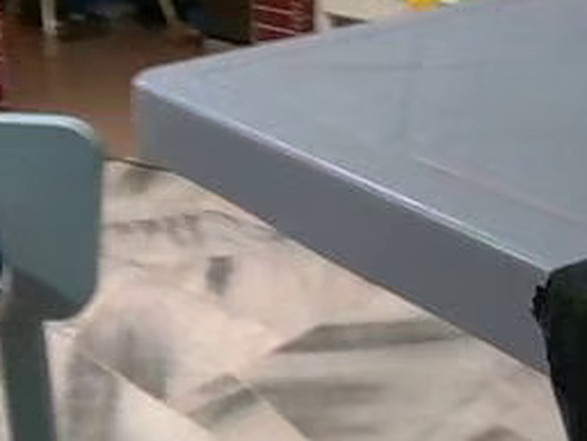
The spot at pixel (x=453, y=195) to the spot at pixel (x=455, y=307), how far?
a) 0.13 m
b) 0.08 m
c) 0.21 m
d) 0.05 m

d

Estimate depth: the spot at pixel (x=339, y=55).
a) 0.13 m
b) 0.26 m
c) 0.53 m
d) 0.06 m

c

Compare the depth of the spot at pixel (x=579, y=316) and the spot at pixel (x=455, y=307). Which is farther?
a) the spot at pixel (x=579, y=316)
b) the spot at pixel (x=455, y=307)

b

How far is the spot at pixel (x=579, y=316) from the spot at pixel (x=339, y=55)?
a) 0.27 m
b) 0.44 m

b

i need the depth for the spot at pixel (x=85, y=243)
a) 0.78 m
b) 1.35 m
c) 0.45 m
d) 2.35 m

a

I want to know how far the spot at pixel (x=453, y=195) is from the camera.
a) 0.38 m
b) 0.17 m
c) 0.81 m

a

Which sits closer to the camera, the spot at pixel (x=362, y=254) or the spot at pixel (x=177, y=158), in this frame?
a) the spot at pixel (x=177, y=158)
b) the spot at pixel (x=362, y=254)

b

